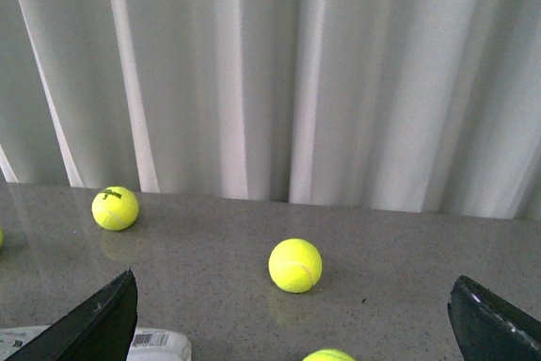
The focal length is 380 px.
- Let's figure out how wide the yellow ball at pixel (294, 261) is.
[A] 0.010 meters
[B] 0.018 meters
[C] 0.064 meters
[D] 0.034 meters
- [C] 0.064 meters
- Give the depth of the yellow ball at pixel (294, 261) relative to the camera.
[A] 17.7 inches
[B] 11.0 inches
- [A] 17.7 inches
